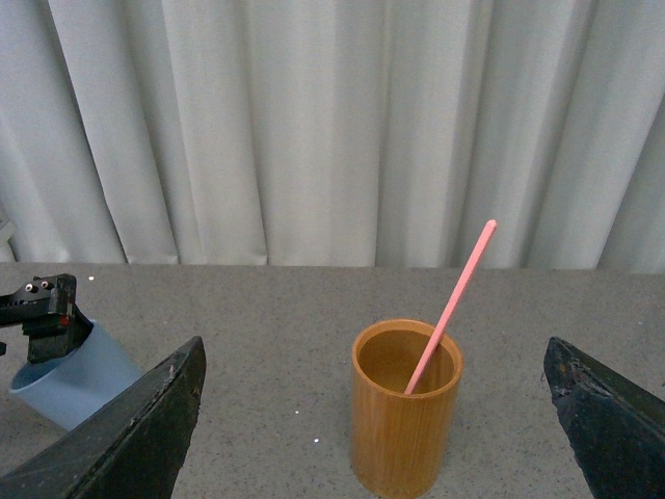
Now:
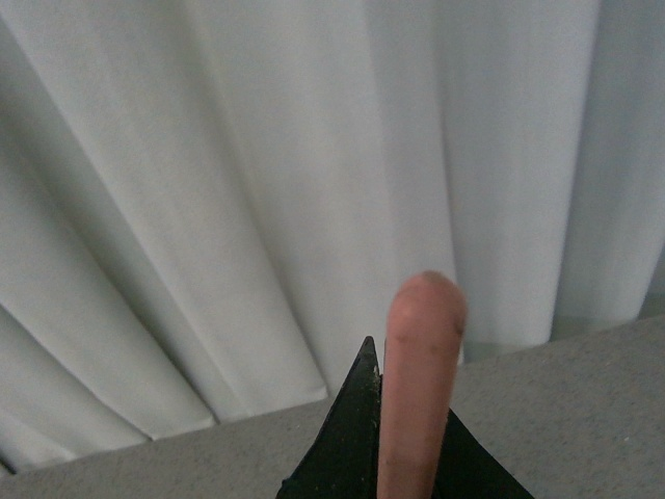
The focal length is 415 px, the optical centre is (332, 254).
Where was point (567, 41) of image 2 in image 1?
[457, 21]
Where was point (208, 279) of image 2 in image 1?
[208, 118]
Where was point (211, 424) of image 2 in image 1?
[174, 262]
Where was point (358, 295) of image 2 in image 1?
[305, 177]
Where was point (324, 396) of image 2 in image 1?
[264, 263]
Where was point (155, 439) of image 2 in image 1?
[130, 262]
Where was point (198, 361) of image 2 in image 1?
[182, 201]
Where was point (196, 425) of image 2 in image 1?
[164, 259]
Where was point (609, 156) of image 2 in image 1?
[496, 128]
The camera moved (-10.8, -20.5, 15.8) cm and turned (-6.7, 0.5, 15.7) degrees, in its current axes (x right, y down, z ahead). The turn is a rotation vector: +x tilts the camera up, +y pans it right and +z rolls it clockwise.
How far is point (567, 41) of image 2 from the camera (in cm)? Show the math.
In image 1: (457, 21)
Lens distortion: small
With the camera's turn undone = (457, 21) rotated by (6.7, -0.5, -15.7) degrees = (383, -74)
Shift in x = 383 - 567 = -184 px
Pixels from centre = 383 - 332 = 51 px
Depth = (focal length * move right - pixels from centre * move ahead) / shift = (415 * (-10.8) - 51 * 15.8) / (-184) = (-4482 - 805.8) / (-184) = -5287.8 / (-184) = 28.7 cm
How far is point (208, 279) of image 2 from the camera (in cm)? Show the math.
In image 1: (208, 118)
Lens distortion: small
With the camera's turn undone = (208, 118) rotated by (6.7, -0.5, -15.7) degrees = (158, 104)
Shift in y = 104 - 279 = -175 px
Pixels from centre = 104 - 254 = -150 px
Depth = (focal length * move down - pixels from centre * move ahead) / shift = (415 * (-20.5) - (-150) * 15.8) / (-175) = (-8507.5 - (-2370)) / (-175) = -6137.5 / (-175) = 35.1 cm
